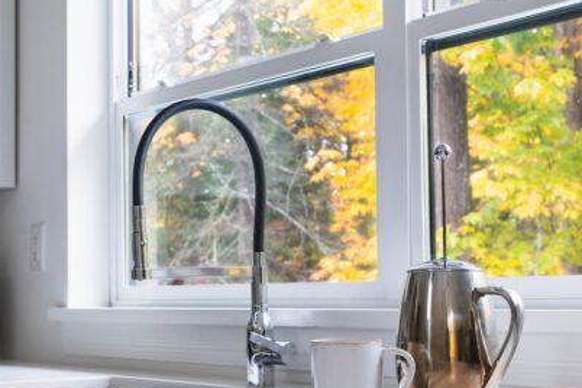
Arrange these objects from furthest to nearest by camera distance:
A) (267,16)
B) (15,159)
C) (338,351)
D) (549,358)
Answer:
(15,159)
(267,16)
(549,358)
(338,351)

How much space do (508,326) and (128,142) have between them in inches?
61.4

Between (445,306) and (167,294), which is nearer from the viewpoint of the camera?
(445,306)

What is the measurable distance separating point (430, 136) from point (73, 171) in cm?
117

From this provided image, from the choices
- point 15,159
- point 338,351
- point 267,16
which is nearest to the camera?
point 338,351

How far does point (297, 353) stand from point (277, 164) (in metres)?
0.47

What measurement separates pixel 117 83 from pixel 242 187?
0.62m

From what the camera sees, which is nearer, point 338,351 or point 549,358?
point 338,351

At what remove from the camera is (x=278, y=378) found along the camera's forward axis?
2.25 metres

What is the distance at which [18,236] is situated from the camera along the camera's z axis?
316cm

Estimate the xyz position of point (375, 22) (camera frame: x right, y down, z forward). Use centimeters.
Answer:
(16, -33, 228)

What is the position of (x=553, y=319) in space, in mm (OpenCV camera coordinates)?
(386, 185, 1752)

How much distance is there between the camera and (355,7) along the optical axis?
234cm

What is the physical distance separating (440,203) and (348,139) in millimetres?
302

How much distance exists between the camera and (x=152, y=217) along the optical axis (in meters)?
2.92

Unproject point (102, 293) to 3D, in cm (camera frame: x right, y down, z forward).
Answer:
(-49, 26, 300)

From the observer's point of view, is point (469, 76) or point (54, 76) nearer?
point (469, 76)

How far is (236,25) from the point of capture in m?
2.68

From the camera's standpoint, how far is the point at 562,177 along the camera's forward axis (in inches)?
74.1

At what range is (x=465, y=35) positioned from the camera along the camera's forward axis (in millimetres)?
2066

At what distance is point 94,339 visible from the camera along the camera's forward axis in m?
2.83

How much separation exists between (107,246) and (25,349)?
0.39 m

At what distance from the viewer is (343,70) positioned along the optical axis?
2.34 m
